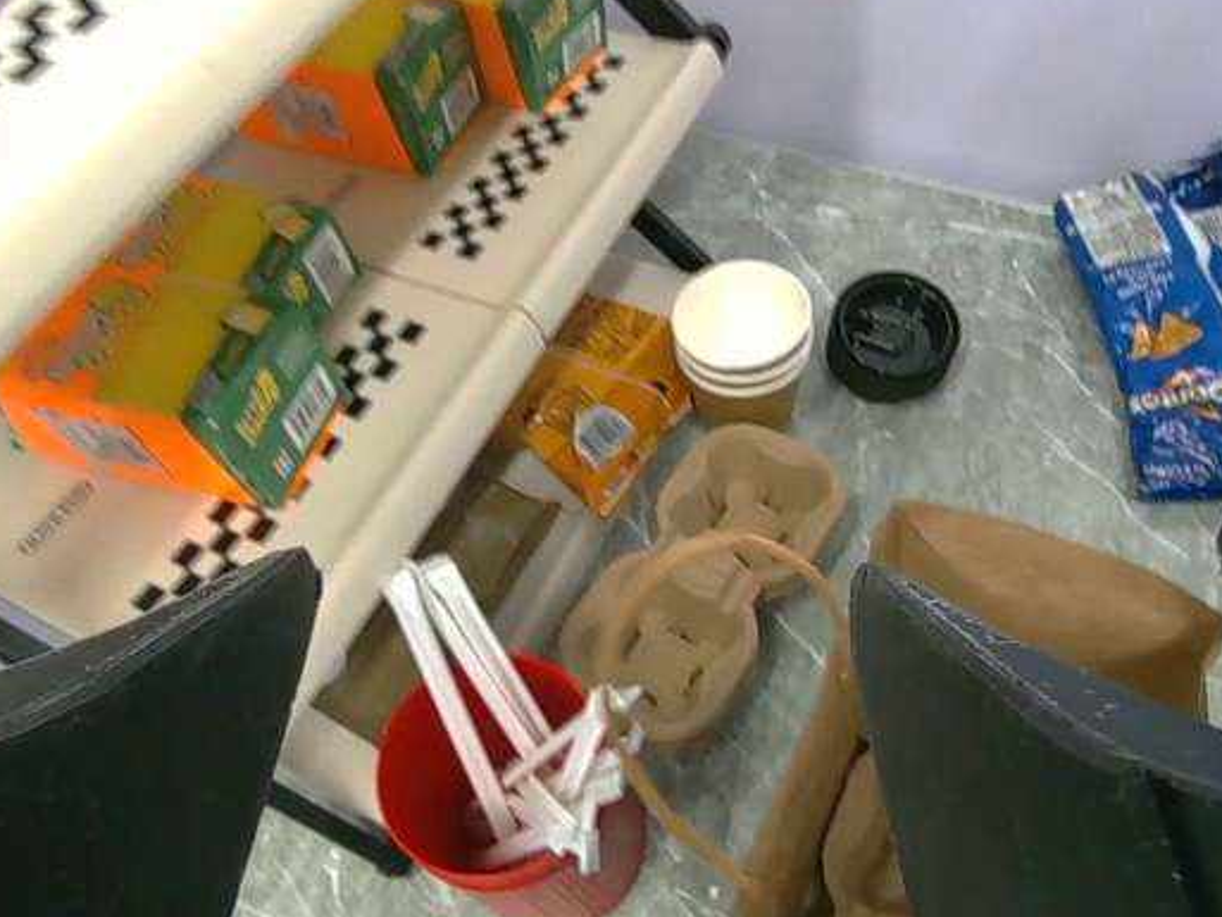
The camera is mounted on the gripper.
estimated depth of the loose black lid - 67.4 centimetres
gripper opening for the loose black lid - 8.9 centimetres
